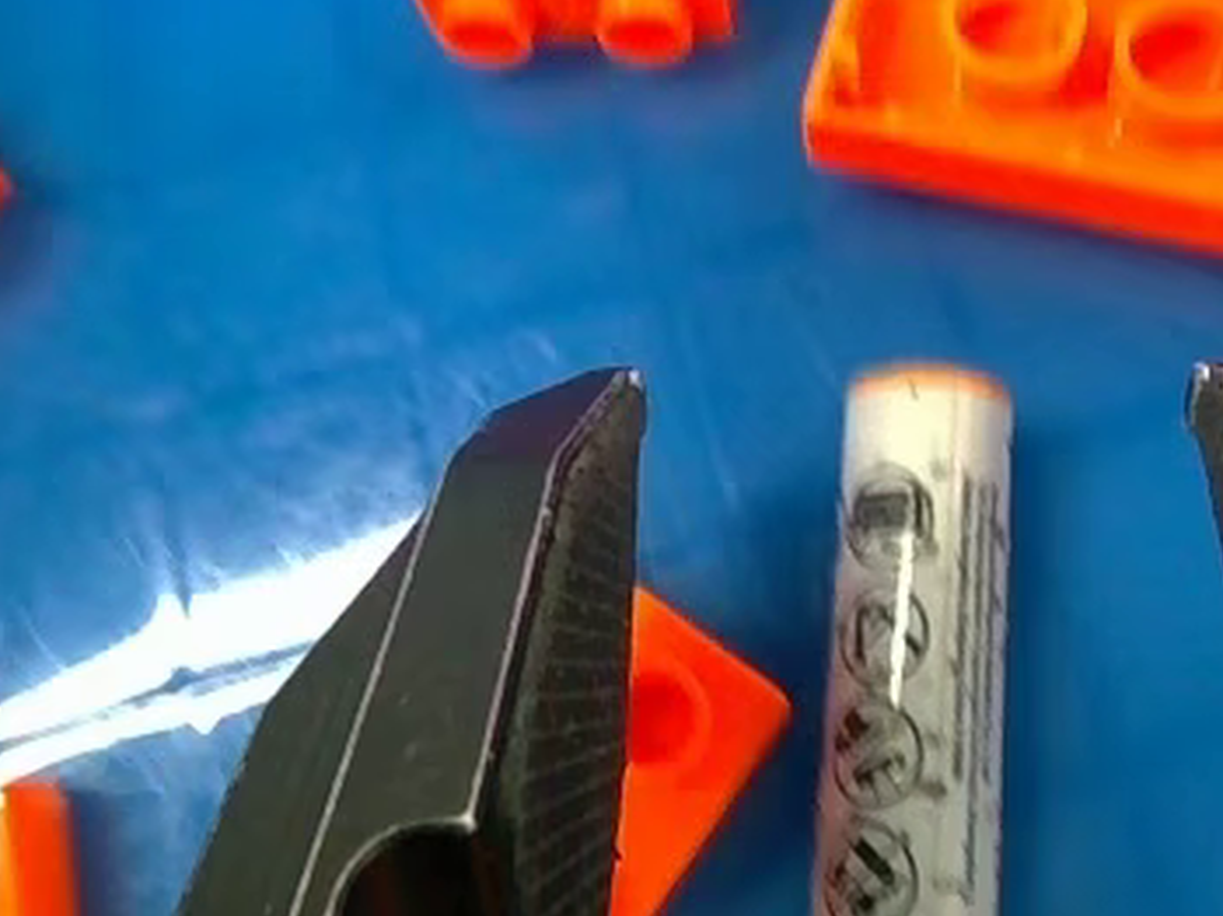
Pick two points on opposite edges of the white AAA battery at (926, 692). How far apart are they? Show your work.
True size ≈ 1.4 cm
Edges: (830, 689), (1001, 696)
Apparent size = √((1001 − 830)² + (696 − 689)²) = 171 px
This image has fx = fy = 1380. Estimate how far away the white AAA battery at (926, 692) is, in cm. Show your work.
Distance from the camera = focal length × true size ÷ apparent size = 1380 × 1.4 ÷ 171 = 11.3 cm
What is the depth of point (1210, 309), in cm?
12.7
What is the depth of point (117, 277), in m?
0.139
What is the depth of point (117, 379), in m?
0.135
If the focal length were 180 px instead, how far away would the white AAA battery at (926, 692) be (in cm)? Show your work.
Distance from the camera = focal length × true size ÷ apparent size = 180 × 1.4 ÷ 171 = 1.5 cm
